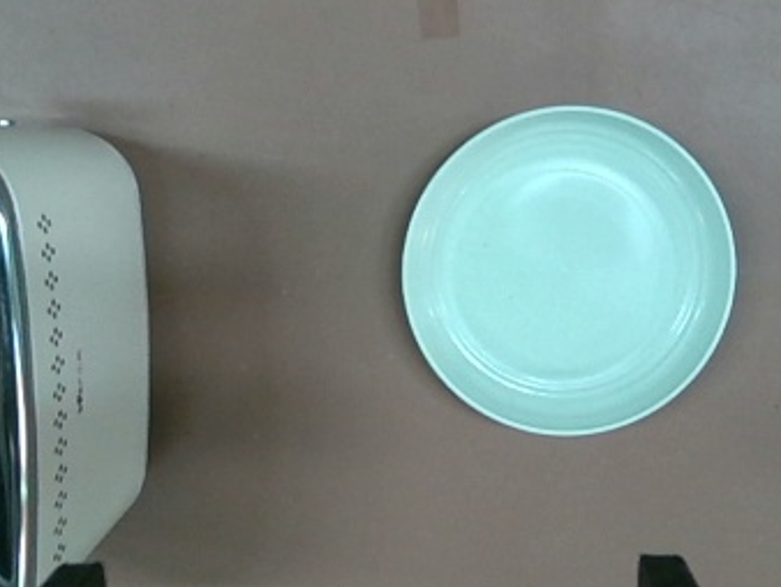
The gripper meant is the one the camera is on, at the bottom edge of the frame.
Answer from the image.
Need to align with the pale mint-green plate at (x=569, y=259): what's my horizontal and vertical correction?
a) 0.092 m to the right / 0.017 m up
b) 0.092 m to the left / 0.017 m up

a

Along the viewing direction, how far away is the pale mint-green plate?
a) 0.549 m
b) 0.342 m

a

